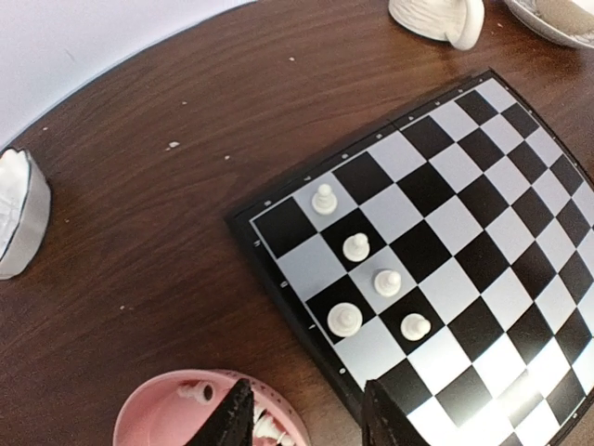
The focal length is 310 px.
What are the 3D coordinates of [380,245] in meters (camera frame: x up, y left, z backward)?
(-0.008, -0.047, -0.194)

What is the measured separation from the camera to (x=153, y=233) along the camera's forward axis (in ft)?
0.737

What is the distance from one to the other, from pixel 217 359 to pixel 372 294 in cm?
11.1

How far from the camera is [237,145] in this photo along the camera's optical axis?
0.802 ft

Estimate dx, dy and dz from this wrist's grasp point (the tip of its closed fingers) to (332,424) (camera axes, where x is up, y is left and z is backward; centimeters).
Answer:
(-7.1, -1.6, -8.2)

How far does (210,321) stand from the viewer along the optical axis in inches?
7.94

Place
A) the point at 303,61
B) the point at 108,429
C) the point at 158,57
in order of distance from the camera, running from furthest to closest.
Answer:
the point at 158,57 → the point at 303,61 → the point at 108,429

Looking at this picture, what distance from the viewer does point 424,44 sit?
274 mm

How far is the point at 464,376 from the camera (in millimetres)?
164

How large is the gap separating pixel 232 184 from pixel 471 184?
0.179 m

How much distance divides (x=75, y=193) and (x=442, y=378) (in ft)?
1.118

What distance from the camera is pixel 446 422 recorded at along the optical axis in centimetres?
15.6

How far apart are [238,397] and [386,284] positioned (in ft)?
0.395

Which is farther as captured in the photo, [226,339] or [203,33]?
[203,33]

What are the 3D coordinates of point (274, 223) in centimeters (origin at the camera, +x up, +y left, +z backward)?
(0.6, 2.1, -20.3)

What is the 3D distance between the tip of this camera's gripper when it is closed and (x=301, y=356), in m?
0.102

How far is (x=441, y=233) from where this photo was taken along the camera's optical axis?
194 mm

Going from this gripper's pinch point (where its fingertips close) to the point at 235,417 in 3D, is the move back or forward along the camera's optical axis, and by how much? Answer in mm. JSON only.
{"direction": "back", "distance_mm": 25}

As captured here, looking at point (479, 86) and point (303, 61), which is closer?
point (479, 86)

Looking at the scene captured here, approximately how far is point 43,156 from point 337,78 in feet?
1.110

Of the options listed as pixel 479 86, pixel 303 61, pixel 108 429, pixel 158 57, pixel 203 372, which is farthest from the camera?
pixel 158 57

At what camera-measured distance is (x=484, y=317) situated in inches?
6.87

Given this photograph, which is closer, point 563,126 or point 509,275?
point 509,275

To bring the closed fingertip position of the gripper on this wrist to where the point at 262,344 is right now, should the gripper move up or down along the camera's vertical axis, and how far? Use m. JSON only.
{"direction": "down", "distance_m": 0.020}

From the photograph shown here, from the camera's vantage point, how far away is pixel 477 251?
0.188 m

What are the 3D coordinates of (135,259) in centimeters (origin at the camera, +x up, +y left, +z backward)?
(-2.1, 13.3, -21.9)

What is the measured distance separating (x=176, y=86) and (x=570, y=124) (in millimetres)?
415
